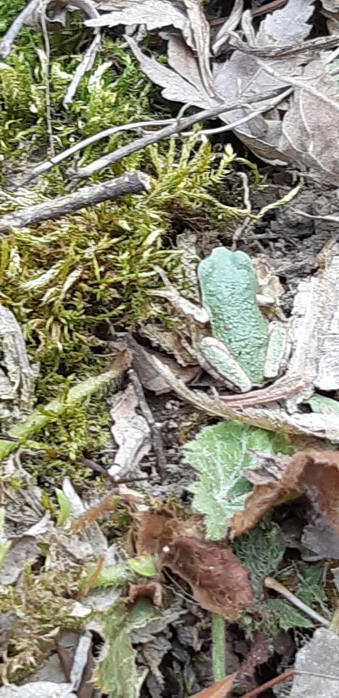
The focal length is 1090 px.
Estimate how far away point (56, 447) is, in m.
0.249
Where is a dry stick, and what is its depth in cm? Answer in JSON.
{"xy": [142, 125], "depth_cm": 27.4}
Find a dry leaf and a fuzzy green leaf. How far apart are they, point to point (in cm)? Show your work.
Dry leaf: pixel (196, 562), depth ≈ 23.1 cm
Fuzzy green leaf: pixel (226, 470), depth ≈ 24.0 cm
Difference in the image plane ≈ 2.0 cm
Depth difference = 24.0 − 23.1 = 0.9 cm
Distance = √(difference in the image plane² + depth difference²) = √(2.0² + 0.9²) = 2.2 cm
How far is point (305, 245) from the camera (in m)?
0.274
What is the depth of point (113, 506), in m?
0.241
